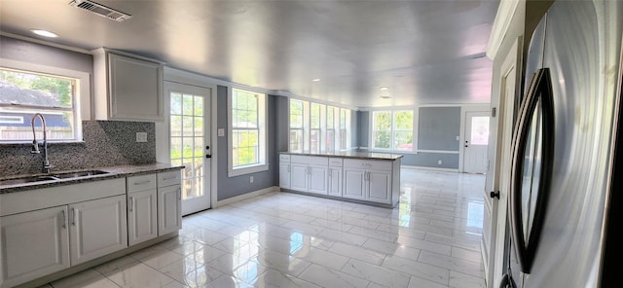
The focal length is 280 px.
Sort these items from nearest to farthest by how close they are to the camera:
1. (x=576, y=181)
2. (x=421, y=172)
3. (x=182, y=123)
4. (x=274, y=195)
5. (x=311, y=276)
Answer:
1. (x=576, y=181)
2. (x=311, y=276)
3. (x=182, y=123)
4. (x=274, y=195)
5. (x=421, y=172)

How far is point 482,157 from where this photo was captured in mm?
7648

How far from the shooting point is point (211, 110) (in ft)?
13.9

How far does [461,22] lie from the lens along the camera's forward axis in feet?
6.61

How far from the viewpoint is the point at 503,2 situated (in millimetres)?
1693

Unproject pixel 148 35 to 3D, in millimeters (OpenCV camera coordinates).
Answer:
(-1387, -923, 2342)

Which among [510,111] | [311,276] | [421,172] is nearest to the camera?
[510,111]

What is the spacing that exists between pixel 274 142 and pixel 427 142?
5.10 meters

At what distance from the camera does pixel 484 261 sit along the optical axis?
102 inches

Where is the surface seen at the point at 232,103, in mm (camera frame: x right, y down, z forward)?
(-1331, -678, 4617)

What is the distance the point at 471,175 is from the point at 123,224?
7.77 meters

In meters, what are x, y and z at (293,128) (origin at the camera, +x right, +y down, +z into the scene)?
(-0.40, -0.33, 6.07)

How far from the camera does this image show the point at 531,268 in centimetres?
79

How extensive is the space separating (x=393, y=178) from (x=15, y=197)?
4.23 meters

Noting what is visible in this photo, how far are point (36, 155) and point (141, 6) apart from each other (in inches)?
74.0

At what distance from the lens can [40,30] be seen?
225 cm

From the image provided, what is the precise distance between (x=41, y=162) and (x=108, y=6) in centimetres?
176

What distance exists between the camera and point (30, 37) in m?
2.43

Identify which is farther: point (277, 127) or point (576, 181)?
point (277, 127)

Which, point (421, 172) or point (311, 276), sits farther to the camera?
point (421, 172)

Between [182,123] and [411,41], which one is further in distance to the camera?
[182,123]

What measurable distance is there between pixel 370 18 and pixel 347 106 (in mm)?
6430

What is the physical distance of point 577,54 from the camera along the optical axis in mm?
624
